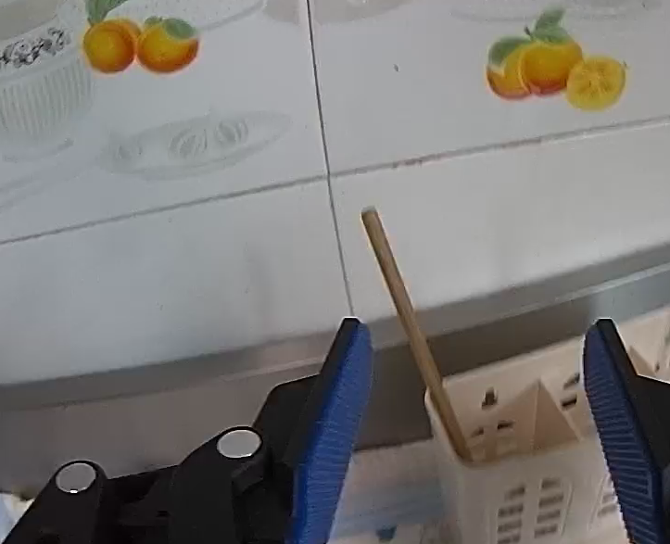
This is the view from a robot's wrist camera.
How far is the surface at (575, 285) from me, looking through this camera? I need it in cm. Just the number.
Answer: 38.1
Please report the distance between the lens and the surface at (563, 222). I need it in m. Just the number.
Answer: 0.371
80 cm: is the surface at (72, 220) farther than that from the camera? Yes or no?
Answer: no
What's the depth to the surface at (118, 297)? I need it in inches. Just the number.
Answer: 13.9
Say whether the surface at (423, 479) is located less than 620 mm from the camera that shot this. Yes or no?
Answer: yes
